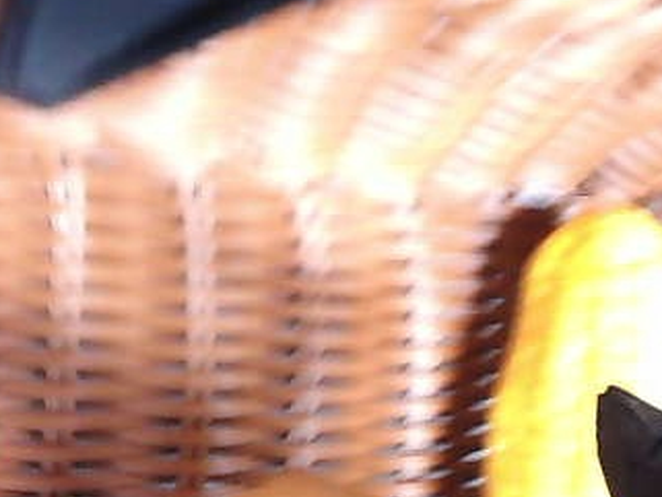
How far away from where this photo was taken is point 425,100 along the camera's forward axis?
20.4 cm

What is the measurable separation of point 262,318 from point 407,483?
0.05 meters

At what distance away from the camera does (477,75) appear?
0.20 metres

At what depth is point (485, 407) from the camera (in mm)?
212

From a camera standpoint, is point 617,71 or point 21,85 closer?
point 21,85

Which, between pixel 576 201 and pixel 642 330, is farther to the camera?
pixel 576 201

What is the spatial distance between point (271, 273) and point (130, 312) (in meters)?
0.03

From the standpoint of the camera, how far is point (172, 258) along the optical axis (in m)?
0.20

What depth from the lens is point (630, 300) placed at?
0.672 ft

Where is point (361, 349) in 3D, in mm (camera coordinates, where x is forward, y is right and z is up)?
(205, 7, -22)

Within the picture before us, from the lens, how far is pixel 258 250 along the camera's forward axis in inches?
7.94

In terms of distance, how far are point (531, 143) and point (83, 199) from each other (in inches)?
3.98

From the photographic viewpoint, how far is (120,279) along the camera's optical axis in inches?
7.48

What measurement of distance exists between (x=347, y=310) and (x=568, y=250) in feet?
0.17

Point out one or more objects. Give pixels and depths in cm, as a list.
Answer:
- corn (607,312): 20.5 cm

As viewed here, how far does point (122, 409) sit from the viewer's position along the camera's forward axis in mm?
186

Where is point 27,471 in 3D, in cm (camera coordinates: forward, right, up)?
(17.9, -5.8, -4.3)
